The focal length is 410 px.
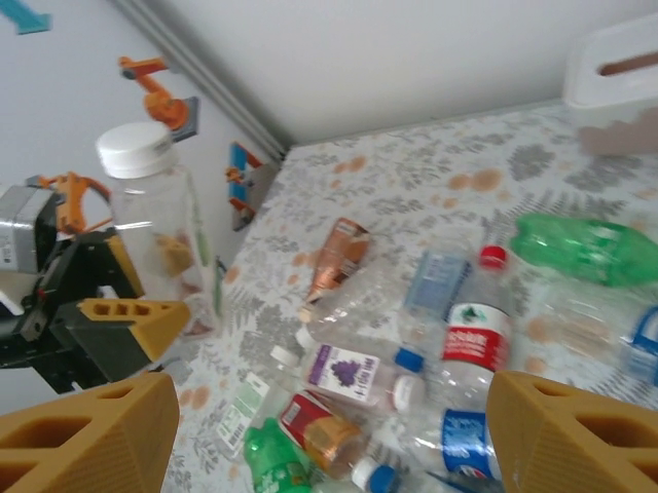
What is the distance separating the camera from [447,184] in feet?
1.987

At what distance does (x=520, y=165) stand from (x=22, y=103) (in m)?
0.754

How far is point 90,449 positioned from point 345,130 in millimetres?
882

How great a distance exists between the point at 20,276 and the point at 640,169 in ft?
1.940

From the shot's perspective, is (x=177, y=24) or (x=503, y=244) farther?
(x=177, y=24)

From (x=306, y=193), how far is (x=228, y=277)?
23.2 cm

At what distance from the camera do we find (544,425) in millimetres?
71

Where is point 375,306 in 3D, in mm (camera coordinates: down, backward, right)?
(85, -565, 64)

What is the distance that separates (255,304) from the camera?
72.4 centimetres

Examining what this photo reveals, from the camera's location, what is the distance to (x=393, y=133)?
2.447 feet

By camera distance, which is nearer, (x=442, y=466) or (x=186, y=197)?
(x=186, y=197)

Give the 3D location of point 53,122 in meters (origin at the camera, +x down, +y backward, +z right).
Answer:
(-0.202, -0.660, -0.454)

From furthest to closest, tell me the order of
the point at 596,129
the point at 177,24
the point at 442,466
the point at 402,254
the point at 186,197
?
the point at 177,24
the point at 402,254
the point at 596,129
the point at 442,466
the point at 186,197

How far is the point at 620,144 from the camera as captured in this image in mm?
453

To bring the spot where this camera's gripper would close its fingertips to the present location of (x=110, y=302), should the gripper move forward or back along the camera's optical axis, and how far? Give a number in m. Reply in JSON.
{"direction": "forward", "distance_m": 0.166}

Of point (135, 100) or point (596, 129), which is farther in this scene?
point (135, 100)

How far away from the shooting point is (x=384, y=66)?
0.690 metres

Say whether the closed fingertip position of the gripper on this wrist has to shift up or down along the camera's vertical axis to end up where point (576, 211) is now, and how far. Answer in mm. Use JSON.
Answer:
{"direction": "up", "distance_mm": 74}

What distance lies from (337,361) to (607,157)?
1.336 feet

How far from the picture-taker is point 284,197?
852 mm

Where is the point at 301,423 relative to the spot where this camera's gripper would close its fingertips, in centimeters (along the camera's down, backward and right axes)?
(17.2, -37.2, -3.3)

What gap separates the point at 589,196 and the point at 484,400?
27.1 centimetres

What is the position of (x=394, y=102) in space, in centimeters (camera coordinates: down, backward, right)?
(-26.9, -75.7, 12.0)

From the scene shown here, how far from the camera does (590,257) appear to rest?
380mm

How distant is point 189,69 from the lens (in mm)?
808

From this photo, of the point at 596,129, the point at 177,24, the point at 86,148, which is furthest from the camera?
the point at 177,24

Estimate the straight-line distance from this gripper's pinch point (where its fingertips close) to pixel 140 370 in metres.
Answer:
0.219
